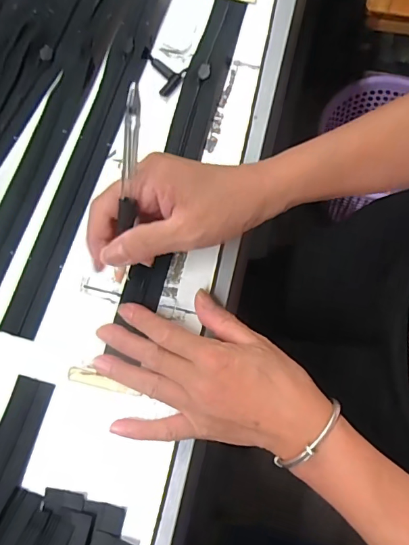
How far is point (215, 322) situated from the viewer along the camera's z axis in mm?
325

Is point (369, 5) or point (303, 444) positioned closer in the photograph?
point (303, 444)

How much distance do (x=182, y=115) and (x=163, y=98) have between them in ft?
0.081

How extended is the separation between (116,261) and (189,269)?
0.074 metres

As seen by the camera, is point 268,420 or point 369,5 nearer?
point 268,420

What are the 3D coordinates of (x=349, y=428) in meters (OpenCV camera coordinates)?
(0.102, 0.111, 0.292)

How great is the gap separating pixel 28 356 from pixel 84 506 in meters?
0.121

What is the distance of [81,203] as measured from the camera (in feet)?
1.232

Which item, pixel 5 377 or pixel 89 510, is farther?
pixel 5 377

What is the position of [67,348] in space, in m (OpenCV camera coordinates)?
(-0.107, 0.061, 0.343)

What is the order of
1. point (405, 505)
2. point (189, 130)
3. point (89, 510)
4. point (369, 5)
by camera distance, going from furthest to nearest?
point (369, 5)
point (189, 130)
point (89, 510)
point (405, 505)

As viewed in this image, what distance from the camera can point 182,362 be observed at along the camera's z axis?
1.018ft

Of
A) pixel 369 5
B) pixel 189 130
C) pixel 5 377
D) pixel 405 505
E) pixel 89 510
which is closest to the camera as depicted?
pixel 405 505

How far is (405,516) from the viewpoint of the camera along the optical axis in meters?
0.269

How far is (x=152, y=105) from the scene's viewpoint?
0.399 meters

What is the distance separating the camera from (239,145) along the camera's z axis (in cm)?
38.1

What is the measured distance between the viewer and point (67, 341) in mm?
345

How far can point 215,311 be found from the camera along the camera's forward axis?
328 mm

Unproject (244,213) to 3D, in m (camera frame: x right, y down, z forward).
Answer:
(0.028, -0.040, 0.301)

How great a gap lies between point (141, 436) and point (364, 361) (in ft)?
0.953

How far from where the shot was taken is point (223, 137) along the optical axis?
385 millimetres

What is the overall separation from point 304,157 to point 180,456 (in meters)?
0.240

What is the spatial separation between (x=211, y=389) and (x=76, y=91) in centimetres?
28.6
